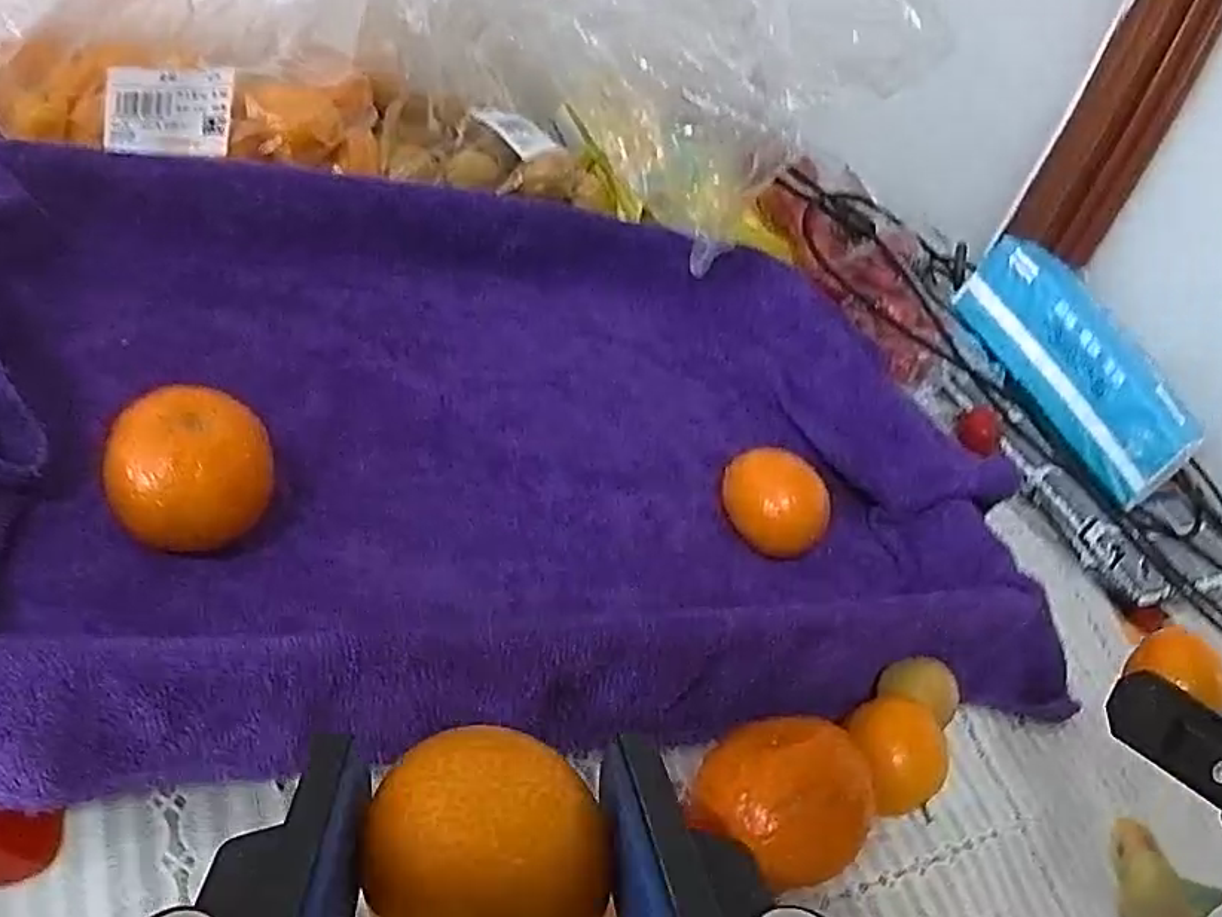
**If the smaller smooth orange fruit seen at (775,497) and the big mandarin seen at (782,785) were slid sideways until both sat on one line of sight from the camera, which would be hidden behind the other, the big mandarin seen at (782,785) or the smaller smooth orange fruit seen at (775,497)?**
the smaller smooth orange fruit

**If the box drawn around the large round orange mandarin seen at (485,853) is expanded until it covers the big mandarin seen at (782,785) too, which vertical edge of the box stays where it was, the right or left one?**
left

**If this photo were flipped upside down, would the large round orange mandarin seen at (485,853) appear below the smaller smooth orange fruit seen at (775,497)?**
no

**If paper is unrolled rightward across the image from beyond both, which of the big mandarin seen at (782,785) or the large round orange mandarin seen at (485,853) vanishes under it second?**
the big mandarin

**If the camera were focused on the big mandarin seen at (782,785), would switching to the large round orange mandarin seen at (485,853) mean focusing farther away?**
no

